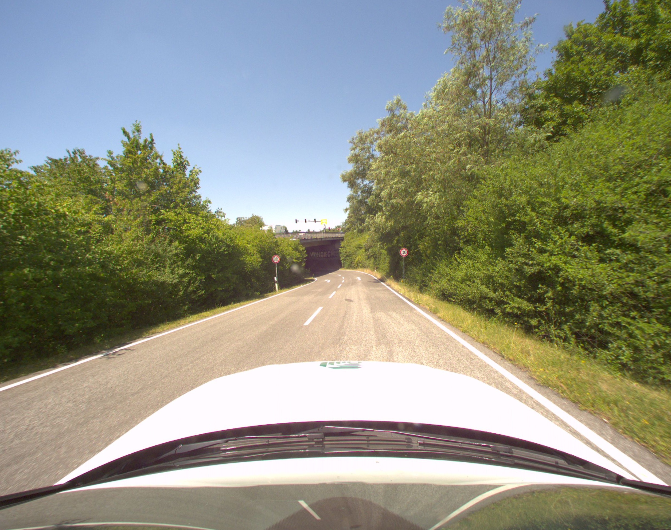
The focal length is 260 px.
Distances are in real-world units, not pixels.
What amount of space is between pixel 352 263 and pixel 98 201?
1603 inches

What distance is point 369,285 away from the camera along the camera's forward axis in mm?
19412

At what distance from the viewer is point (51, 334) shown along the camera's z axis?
17.7 feet

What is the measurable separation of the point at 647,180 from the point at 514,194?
2.15 m

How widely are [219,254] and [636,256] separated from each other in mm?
13018

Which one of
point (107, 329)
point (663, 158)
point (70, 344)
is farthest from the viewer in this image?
point (107, 329)

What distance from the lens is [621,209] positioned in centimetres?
399

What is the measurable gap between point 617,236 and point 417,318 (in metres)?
4.37

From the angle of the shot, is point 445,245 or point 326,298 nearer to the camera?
point 445,245

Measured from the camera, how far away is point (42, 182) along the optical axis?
565 cm

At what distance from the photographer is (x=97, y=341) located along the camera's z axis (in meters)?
6.28

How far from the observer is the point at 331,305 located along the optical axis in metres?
10.2

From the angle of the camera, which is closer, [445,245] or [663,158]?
[663,158]

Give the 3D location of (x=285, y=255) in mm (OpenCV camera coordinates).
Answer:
(-4463, -846, 23181)

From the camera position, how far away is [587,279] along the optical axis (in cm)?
380

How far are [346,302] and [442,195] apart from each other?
211 inches

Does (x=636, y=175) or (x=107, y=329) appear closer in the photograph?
(x=636, y=175)

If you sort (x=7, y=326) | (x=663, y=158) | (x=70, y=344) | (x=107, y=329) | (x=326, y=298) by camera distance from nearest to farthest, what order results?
(x=663, y=158), (x=7, y=326), (x=70, y=344), (x=107, y=329), (x=326, y=298)

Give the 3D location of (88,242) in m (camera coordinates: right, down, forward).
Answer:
(-7.29, -0.64, 7.68)

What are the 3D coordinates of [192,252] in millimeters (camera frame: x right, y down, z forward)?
(-6356, -544, 11592)

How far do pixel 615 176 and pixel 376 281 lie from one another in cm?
1877

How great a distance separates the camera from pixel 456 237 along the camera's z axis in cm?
920

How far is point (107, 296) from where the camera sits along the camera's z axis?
6425 millimetres
